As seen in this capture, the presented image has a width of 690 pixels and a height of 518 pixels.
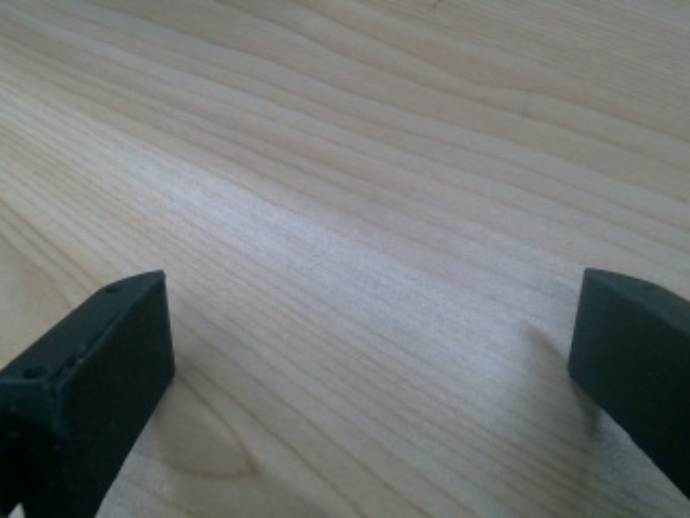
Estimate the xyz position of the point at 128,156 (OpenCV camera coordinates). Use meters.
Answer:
(-0.068, -0.032, 0.144)

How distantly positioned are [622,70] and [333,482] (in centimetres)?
16.8

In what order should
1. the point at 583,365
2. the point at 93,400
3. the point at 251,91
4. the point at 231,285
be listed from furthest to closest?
the point at 251,91, the point at 231,285, the point at 583,365, the point at 93,400

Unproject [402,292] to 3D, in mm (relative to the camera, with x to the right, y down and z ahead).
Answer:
(15, 9, 125)

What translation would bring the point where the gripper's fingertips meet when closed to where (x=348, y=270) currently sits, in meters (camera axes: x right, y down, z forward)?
(-0.003, -0.003, 0.014)

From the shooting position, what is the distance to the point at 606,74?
168 mm

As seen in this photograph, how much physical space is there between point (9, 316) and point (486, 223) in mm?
130

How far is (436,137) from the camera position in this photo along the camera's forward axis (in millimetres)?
152

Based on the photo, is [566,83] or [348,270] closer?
[348,270]

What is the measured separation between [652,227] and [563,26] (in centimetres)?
9.1

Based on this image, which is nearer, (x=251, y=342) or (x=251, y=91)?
(x=251, y=342)

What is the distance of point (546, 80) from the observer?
0.166 m

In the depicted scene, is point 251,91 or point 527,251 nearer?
point 527,251

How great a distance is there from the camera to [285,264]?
0.127 m

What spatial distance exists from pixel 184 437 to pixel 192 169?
78mm

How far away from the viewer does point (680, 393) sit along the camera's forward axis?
69 millimetres

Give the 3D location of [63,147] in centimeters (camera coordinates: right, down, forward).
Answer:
(-9.0, -3.5, 14.5)

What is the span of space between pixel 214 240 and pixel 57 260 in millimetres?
43

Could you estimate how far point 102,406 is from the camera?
0.215ft

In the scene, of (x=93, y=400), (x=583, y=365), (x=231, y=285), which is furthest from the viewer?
(x=231, y=285)

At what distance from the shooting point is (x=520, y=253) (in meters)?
0.132

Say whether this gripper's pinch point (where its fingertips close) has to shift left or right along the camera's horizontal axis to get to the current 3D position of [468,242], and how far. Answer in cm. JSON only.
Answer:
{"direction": "right", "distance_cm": 3.1}

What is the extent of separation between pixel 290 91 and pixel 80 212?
0.256ft

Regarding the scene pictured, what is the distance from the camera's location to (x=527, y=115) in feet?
0.516

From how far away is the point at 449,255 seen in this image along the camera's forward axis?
0.429ft

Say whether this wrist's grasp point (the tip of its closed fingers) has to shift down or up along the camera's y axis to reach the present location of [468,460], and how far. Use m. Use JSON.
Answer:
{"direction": "down", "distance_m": 0.039}

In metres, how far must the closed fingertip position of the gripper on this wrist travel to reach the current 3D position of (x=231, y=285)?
0.036
